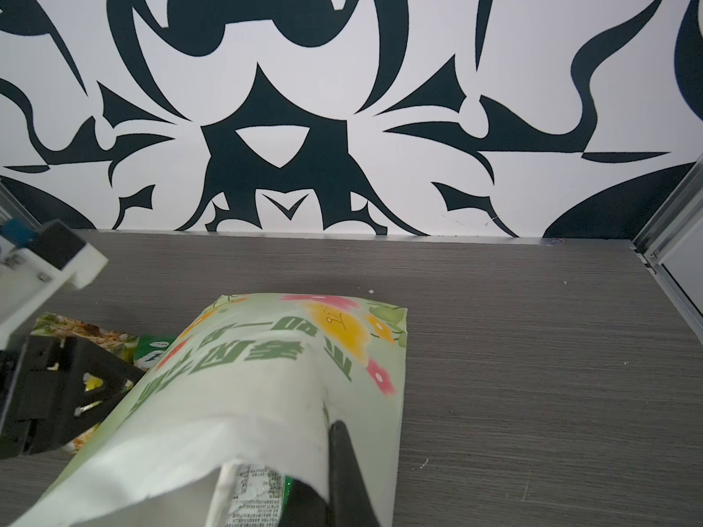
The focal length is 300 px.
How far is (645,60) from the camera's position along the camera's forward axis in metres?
0.360

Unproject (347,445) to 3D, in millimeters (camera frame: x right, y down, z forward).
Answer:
(-1, 46, 80)

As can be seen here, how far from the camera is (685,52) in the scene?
0.353 metres

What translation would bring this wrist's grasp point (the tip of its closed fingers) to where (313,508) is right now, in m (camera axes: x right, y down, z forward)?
(-0.001, -0.004, -0.033)

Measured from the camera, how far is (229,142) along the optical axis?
465mm

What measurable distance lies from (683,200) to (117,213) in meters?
0.963

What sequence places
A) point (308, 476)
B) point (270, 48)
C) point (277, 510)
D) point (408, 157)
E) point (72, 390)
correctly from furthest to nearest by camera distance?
point (408, 157)
point (270, 48)
point (72, 390)
point (277, 510)
point (308, 476)

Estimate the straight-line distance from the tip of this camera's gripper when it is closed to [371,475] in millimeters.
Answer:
22

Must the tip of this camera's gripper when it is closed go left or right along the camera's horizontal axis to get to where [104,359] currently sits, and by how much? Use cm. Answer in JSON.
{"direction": "left", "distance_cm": 18.9}

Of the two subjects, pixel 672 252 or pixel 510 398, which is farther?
pixel 672 252

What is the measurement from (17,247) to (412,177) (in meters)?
0.453

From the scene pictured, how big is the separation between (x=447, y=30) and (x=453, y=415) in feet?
1.349

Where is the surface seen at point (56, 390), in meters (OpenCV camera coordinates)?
(-0.197, 0.079, 0.185)

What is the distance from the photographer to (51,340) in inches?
7.49

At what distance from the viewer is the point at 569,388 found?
34.3 centimetres

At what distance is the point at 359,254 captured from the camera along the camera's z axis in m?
0.494

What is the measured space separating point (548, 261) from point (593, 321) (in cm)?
10.1

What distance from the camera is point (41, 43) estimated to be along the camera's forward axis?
386 mm

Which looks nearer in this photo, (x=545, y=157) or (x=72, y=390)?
(x=72, y=390)

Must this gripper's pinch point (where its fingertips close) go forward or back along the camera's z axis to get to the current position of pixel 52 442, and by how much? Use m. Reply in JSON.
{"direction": "forward", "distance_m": 0.085}

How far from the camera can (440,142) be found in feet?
1.444

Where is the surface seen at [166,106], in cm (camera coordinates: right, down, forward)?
(-28.1, -22.3, 43.5)

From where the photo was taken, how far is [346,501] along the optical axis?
0.062 m

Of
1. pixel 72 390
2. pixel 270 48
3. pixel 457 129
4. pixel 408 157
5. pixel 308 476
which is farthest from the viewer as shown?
pixel 408 157

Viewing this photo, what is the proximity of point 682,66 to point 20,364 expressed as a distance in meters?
0.669

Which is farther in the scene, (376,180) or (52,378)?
(376,180)

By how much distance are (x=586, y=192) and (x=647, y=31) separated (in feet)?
0.621
